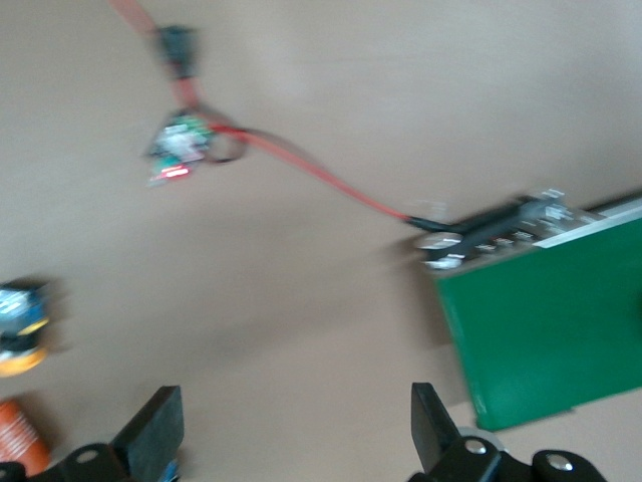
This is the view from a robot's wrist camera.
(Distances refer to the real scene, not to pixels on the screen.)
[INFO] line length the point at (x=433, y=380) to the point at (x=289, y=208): 0.23m
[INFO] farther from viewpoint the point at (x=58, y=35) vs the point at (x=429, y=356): the point at (x=429, y=356)
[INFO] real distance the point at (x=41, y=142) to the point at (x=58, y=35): 0.09m
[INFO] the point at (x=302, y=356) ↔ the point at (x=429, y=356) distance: 0.13m
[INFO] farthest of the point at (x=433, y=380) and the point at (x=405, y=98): the point at (x=433, y=380)
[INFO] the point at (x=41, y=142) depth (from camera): 0.33m
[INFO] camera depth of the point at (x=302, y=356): 0.39m
